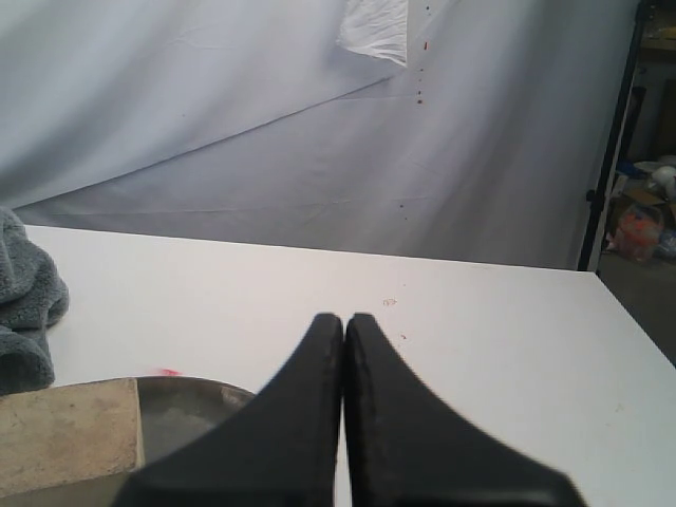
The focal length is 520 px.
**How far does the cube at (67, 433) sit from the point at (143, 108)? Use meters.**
Roughly 1.027 m in a straight line.

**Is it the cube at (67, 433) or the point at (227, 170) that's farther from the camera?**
The farther one is the point at (227, 170).

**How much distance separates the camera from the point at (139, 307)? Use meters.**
It's 0.554 m away.

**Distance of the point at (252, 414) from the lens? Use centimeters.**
Around 7.3 cm.

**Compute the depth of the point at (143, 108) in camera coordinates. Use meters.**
About 1.184 m from the camera.

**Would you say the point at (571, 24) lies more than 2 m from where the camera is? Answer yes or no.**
No.

